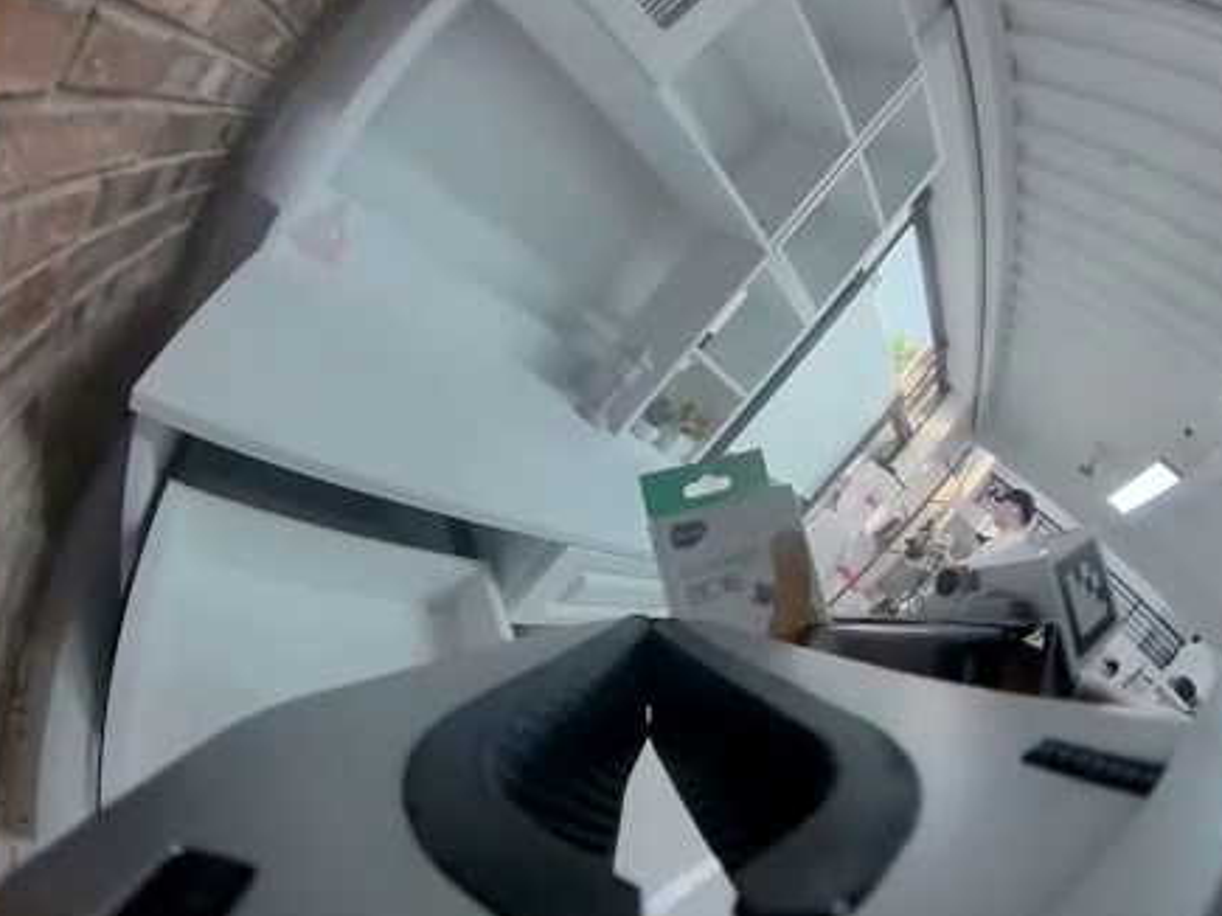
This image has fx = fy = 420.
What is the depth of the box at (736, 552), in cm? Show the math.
True span ~ 7.0 cm
Endpoints: (658, 572), (806, 535)
Apparent span = sqrt((806 - 658)**2 + (572 - 535)**2) = 153 px
Depth = focal length * true span / apparent span = 420 * 7.0 / 153 = 19.2 cm
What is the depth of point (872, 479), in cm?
270.5
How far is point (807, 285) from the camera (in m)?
1.04
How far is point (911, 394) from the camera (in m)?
3.36
